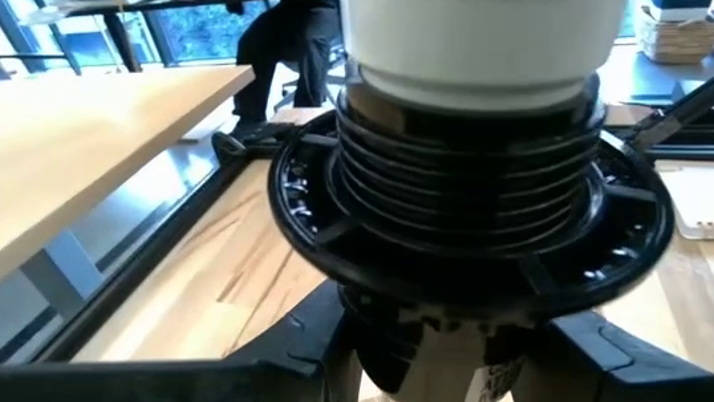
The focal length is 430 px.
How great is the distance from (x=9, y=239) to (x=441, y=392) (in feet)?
1.71

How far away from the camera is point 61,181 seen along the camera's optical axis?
0.55 metres

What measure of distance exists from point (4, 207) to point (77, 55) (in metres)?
3.61

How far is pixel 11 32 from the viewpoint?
12.281 ft

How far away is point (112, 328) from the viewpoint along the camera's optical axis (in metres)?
0.41

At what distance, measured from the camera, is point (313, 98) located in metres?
2.39

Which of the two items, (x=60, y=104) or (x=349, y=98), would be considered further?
(x=60, y=104)

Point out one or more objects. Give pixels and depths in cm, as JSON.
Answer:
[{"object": "black ribbed socket", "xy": [466, 166], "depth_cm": 5.6}]

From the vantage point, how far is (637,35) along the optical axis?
256.9 cm

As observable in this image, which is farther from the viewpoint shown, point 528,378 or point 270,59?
point 270,59

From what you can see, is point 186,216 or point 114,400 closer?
point 114,400

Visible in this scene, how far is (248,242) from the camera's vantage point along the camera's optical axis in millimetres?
489

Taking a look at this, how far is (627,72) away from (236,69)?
2.36m

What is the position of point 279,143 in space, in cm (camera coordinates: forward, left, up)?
(64.6, 11.4, 8.4)

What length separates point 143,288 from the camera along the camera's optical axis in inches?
17.83

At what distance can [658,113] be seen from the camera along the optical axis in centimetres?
45.3

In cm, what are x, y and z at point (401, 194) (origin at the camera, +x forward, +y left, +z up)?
(6.1, -0.6, 0.1)

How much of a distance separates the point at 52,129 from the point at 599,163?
0.83m
